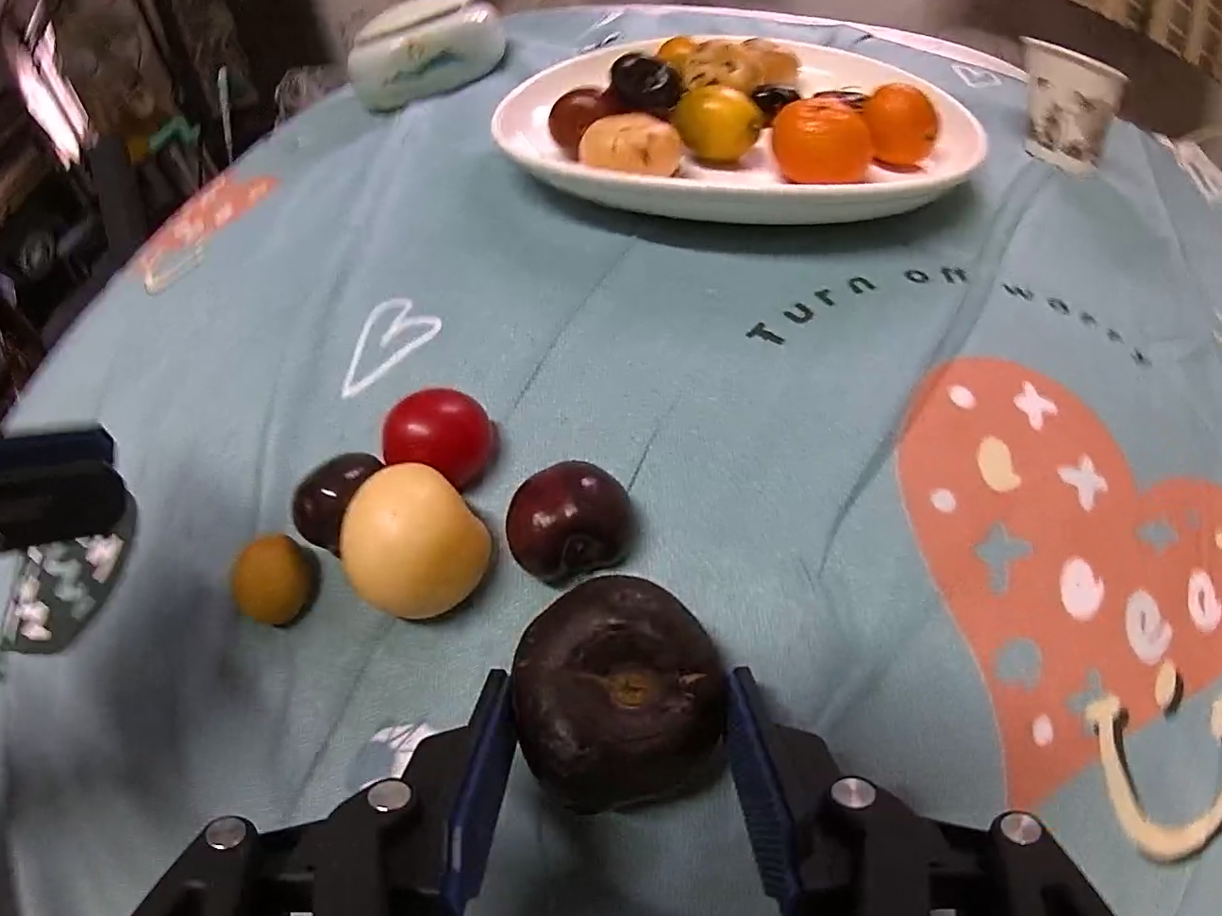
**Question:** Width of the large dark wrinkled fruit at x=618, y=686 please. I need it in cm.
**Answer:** 4.2

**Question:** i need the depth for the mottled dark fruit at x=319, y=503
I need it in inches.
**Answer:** 5.8

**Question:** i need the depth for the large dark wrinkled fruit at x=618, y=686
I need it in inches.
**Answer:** 4.3

